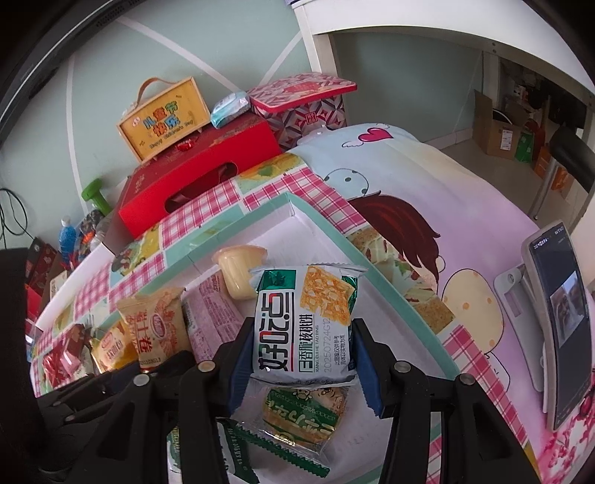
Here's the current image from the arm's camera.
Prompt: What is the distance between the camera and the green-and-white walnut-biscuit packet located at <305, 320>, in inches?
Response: 4.2

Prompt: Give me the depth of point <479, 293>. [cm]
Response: 14.0

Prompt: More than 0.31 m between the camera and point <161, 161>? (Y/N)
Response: Y

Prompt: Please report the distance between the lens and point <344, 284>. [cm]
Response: 12.0

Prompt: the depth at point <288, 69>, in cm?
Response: 47.8

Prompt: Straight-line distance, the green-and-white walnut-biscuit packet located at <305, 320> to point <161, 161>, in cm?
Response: 49.4

